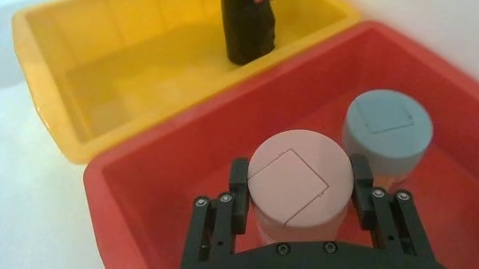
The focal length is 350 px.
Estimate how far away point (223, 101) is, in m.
0.232
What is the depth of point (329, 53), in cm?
27.2
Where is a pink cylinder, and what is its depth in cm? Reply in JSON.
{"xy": [300, 178], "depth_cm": 17.1}
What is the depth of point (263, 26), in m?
0.322
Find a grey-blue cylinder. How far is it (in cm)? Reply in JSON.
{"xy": [387, 128], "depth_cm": 20.1}
